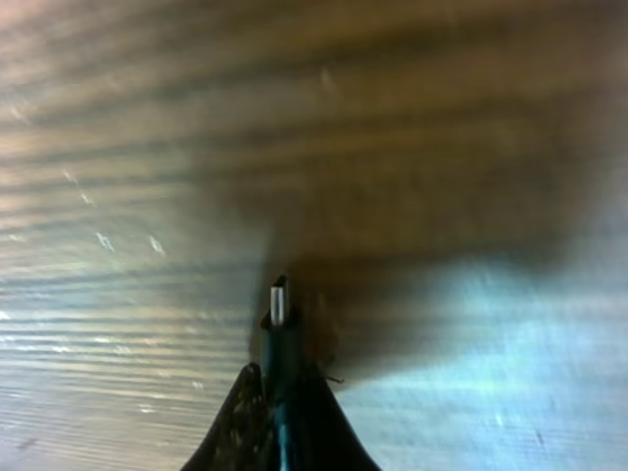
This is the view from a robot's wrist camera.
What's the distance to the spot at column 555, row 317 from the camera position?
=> 7.5 centimetres.
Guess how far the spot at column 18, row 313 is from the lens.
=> Close to 11.0 centimetres.
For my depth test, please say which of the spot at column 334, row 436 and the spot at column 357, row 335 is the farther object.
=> Probably the spot at column 357, row 335.
